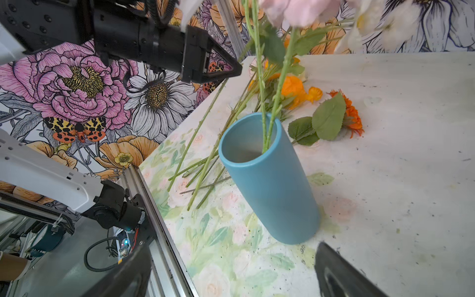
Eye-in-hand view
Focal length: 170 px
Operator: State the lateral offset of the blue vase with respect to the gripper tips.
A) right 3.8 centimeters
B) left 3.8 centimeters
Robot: A) right 3.8 centimeters
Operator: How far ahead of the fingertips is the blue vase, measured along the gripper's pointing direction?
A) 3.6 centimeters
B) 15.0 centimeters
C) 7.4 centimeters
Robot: C) 7.4 centimeters
